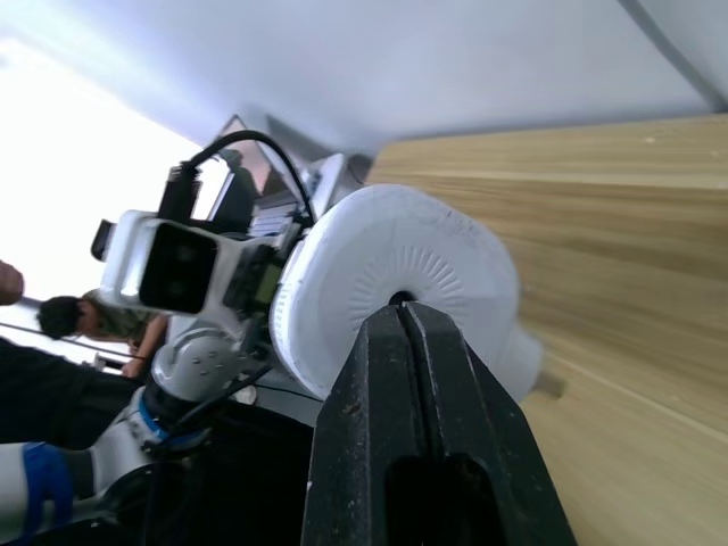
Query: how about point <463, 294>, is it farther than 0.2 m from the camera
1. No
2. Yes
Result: 1.
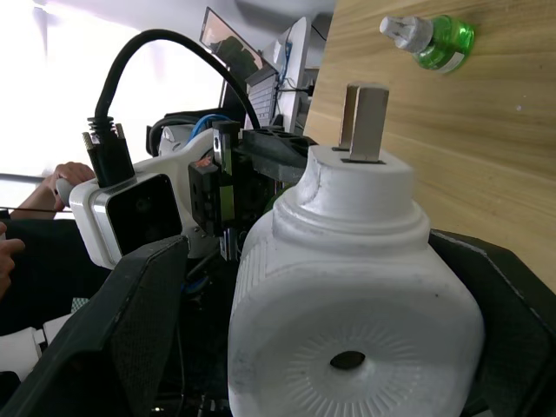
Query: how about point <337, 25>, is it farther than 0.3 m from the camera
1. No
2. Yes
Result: 2.
